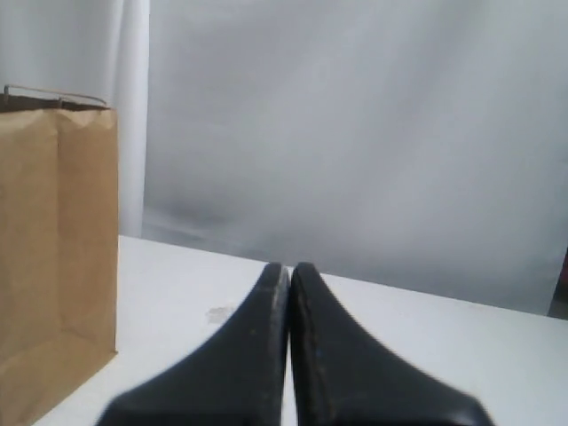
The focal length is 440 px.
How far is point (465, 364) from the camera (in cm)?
53.4
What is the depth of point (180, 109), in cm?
87.8
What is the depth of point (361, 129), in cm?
78.5
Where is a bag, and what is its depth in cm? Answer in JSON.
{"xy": [58, 142], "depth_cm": 35.3}
